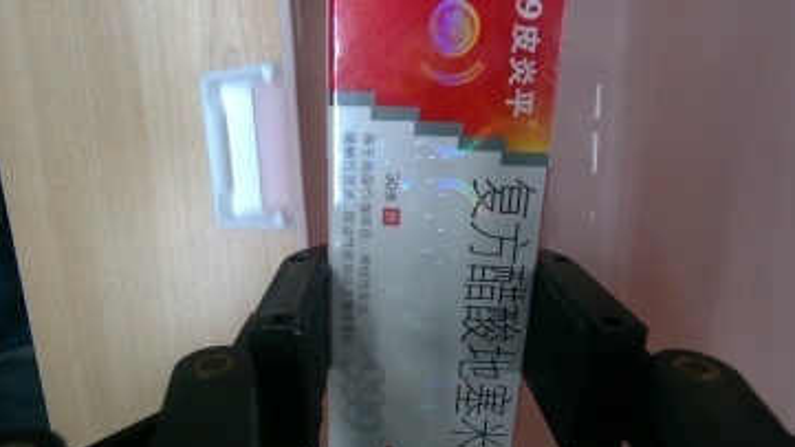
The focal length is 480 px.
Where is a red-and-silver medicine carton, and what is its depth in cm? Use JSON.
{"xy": [445, 64], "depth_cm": 8.2}
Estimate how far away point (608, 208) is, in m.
0.26
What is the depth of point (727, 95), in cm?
24.0
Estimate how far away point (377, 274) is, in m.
0.09
